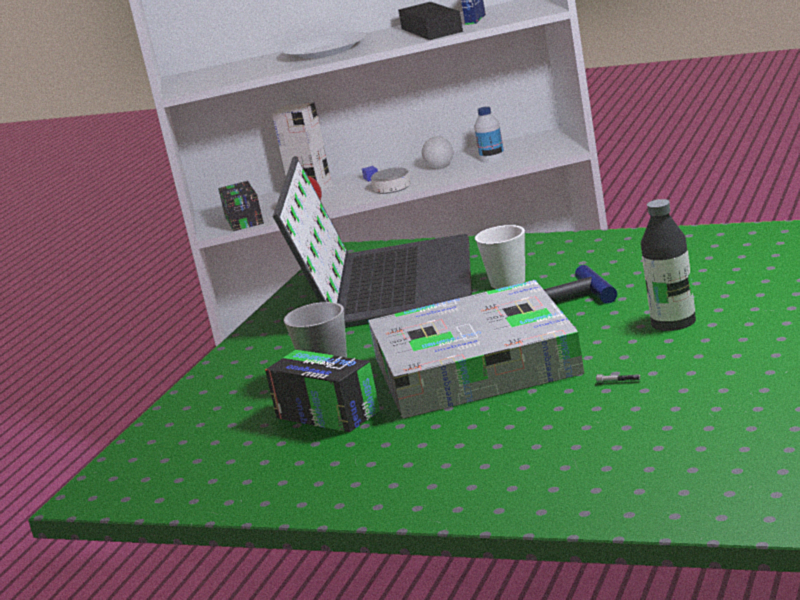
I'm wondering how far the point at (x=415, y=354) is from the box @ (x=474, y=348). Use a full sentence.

distance from the box @ (x=474, y=348) to the point at (x=415, y=354) is roughly 0.08 m

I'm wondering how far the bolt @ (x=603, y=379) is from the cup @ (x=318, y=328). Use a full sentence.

distance from the cup @ (x=318, y=328) to the bolt @ (x=603, y=379) is roughly 0.40 m

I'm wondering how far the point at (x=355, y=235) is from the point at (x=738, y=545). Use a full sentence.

distance from the point at (x=738, y=545) to the point at (x=355, y=235) is roughly 2.07 m

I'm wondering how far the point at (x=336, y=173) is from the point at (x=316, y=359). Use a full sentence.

distance from the point at (x=316, y=359) to the point at (x=336, y=173) is roughly 1.50 m

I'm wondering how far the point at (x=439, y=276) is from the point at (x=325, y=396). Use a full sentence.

distance from the point at (x=325, y=396) to the point at (x=439, y=276) is roughly 0.50 m

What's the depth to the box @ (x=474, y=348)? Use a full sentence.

Relative to the camera, the box @ (x=474, y=348) sits at a depth of 1.96 m.

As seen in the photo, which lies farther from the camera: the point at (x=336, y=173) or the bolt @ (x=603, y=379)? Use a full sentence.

Comparing how far the point at (x=336, y=173) and the bolt @ (x=603, y=379) are from the camera, the farther is the point at (x=336, y=173).

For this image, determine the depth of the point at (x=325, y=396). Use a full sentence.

The estimated depth of the point at (x=325, y=396) from the camera is 1.94 m.

